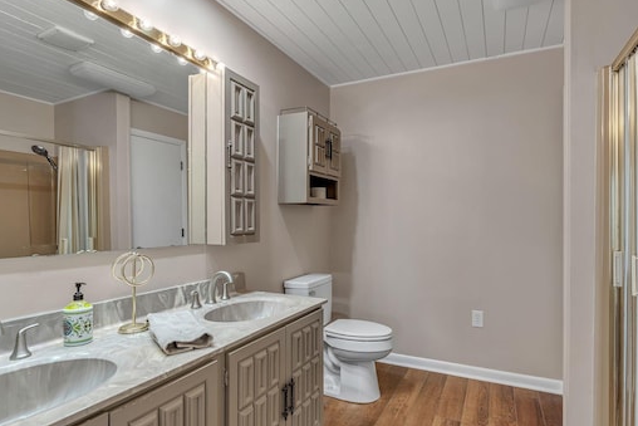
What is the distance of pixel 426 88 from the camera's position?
3016 millimetres

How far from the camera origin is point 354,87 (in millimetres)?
3292

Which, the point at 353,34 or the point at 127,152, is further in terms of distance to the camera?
the point at 353,34

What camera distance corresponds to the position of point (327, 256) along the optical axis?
327cm

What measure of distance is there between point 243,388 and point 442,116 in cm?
247

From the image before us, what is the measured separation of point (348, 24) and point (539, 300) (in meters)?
2.25

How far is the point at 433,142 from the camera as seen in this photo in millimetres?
2967

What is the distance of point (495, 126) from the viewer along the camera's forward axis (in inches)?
109

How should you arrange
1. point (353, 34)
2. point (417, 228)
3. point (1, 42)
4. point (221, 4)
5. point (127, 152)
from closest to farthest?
point (1, 42)
point (127, 152)
point (221, 4)
point (353, 34)
point (417, 228)

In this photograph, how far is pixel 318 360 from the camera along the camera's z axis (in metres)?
1.83

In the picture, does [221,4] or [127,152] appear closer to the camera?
[127,152]

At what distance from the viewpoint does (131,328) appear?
1351 millimetres

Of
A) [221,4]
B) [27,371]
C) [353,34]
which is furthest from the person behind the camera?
[353,34]

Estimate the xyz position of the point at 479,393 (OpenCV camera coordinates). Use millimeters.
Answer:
(1115, 1261, 2547)

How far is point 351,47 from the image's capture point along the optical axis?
2.64 metres

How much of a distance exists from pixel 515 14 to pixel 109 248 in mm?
2466

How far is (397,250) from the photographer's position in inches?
121

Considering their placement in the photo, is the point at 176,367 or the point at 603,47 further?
the point at 603,47

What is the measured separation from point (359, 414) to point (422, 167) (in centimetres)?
185

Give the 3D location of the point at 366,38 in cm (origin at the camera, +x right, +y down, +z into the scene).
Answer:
(31, -113, 251)

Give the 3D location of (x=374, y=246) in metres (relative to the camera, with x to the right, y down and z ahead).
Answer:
(0.47, 0.29, 3.16)

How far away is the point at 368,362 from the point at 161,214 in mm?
1626

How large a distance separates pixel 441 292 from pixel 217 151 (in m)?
2.01
